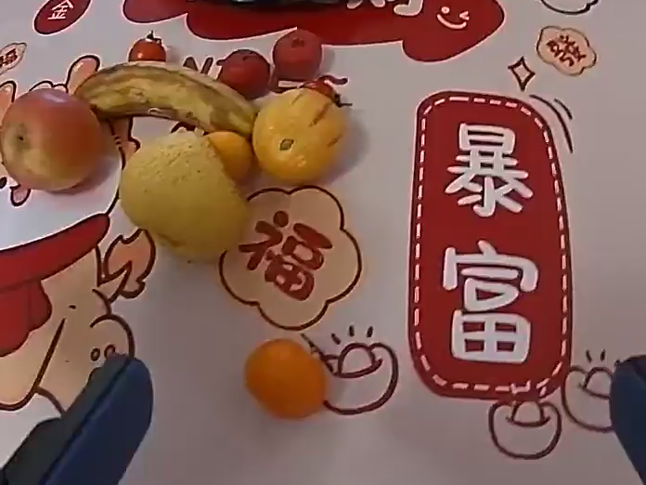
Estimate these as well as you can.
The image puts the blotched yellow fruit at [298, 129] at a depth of 30.5 centimeters.
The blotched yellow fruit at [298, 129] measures 4.9 centimeters across.
